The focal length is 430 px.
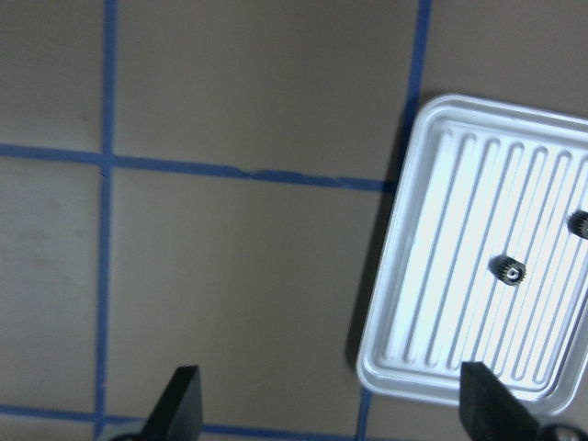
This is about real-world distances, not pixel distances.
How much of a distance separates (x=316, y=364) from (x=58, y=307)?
0.231 meters

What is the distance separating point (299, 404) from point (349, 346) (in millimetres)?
73

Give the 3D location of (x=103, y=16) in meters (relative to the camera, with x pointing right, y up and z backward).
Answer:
(-0.146, 0.155, -0.323)

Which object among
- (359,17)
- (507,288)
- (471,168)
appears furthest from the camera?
(507,288)

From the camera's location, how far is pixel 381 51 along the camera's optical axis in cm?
32.8

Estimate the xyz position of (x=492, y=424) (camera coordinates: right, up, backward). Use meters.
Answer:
(0.056, -0.058, -0.120)

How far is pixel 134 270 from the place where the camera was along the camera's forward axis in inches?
14.32

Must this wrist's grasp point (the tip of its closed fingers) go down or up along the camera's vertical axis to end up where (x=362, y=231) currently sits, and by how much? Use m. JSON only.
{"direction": "up", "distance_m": 0.049}

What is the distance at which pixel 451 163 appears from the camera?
344 mm

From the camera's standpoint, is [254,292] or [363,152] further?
[254,292]

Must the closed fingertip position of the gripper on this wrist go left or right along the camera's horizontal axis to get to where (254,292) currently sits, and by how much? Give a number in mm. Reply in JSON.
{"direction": "left", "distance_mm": 48}

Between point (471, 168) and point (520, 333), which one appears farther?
point (520, 333)

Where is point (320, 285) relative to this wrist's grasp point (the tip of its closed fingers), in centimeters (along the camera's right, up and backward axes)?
(0.9, 0.2, -20.7)

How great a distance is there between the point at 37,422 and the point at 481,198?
0.445 meters

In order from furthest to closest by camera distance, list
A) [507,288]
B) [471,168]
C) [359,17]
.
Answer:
[507,288] → [471,168] → [359,17]

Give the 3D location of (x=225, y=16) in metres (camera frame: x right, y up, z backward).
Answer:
(-0.053, 0.155, -0.323)

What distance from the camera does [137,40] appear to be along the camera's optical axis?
32.6 cm

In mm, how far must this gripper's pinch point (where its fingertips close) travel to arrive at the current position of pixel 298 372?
237

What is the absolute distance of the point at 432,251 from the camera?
0.360m

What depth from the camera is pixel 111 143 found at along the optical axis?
342 millimetres

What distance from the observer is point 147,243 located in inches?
14.13

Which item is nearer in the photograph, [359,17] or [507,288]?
[359,17]

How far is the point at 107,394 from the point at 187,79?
0.287m

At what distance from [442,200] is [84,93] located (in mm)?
298

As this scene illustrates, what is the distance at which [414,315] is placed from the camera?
0.372 meters

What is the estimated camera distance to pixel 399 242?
358 mm

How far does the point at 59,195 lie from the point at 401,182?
0.278 metres
